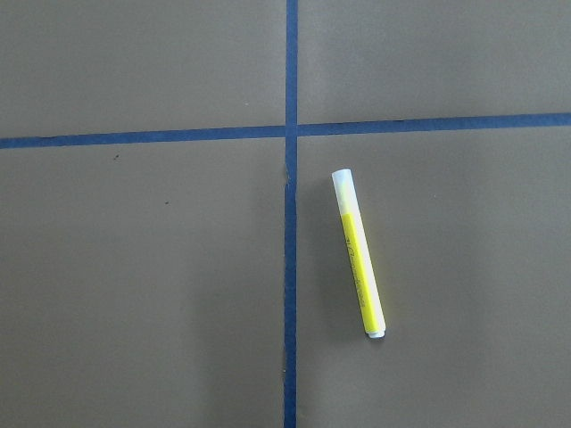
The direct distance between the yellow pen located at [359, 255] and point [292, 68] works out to 17.1 cm.
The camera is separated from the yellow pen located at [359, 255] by 32.1 cm.
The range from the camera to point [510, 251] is 31.7 cm.
